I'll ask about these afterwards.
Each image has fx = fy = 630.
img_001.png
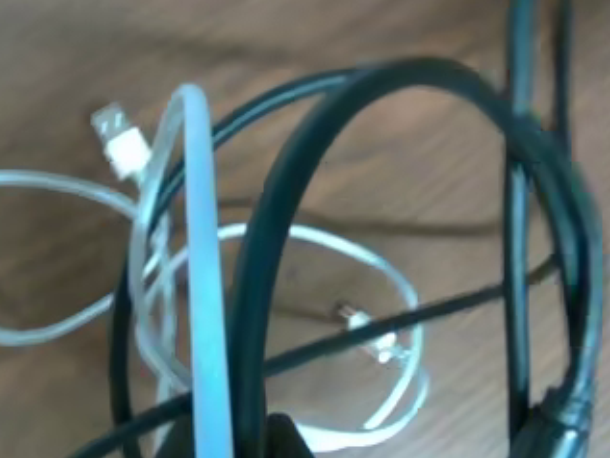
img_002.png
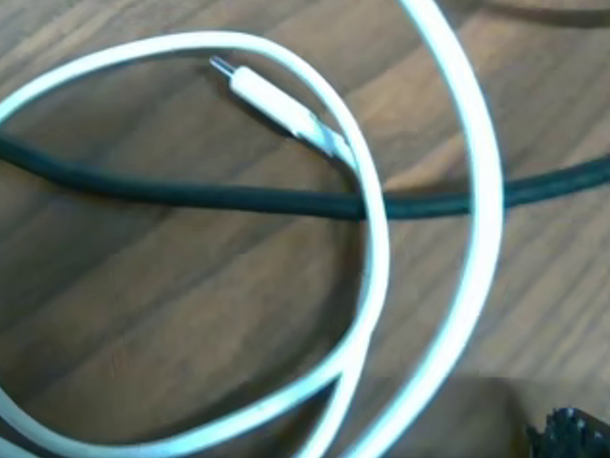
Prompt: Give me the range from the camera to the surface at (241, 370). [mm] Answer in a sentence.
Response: The surface at (241, 370) lies at roughly 108 mm from the camera.

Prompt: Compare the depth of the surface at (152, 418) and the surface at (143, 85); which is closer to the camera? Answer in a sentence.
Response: Comparing how far the surface at (152, 418) and the surface at (143, 85) are from the camera, the nearer is the surface at (152, 418).

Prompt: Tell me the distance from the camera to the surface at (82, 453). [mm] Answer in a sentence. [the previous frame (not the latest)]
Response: The surface at (82, 453) appears at a camera distance of 210 mm.

